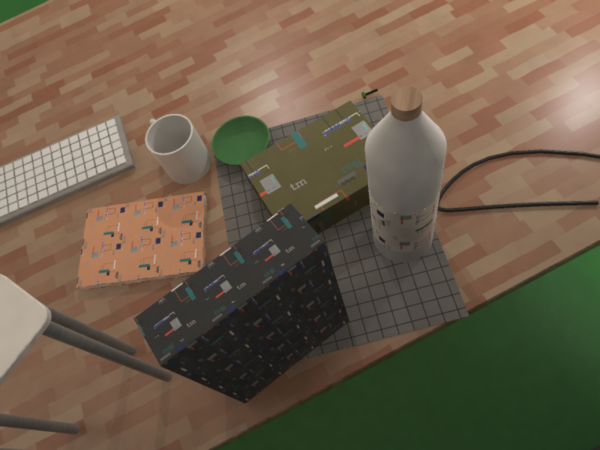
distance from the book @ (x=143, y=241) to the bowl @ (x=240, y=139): 24.4 cm
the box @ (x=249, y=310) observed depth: 46.1 cm
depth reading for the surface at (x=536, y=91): 81.6 cm
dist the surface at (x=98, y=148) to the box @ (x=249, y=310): 59.7 cm
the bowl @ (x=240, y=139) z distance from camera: 87.3 cm
